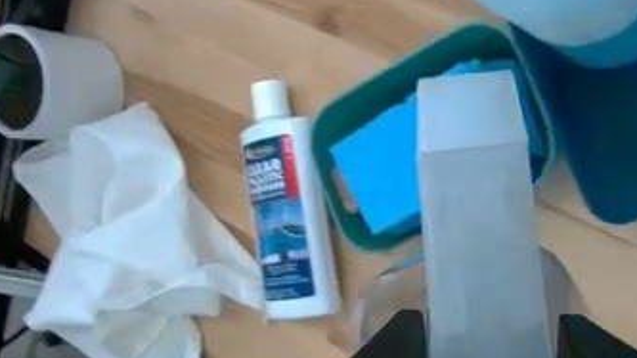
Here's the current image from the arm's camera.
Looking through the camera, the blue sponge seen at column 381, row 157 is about 0.38 meters away.
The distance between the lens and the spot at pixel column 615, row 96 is 0.36 meters.
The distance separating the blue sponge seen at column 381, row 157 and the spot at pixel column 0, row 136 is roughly 0.48 meters.
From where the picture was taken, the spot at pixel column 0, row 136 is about 0.71 meters away.
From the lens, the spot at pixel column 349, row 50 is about 0.48 meters away.
